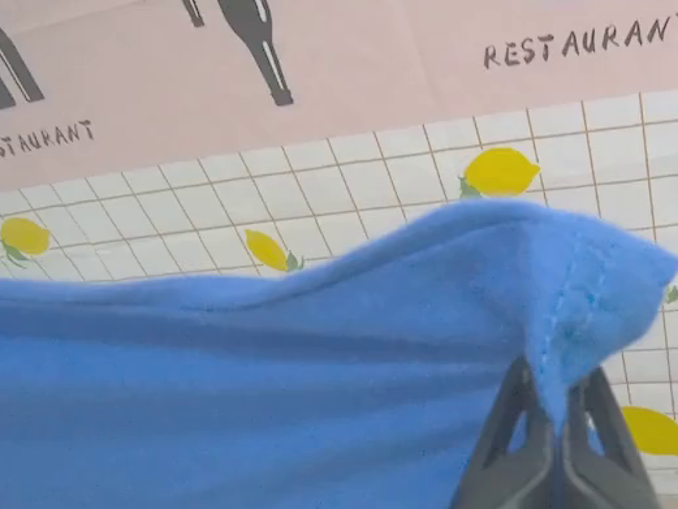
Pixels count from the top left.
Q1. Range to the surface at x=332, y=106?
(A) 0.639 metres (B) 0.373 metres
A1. A

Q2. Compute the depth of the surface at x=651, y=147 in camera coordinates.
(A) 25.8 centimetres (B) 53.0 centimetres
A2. B

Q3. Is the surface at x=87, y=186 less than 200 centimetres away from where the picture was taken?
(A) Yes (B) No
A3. A

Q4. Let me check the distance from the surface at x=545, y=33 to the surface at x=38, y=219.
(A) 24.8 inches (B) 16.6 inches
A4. A

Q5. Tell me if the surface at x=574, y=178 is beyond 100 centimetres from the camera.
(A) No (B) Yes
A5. A

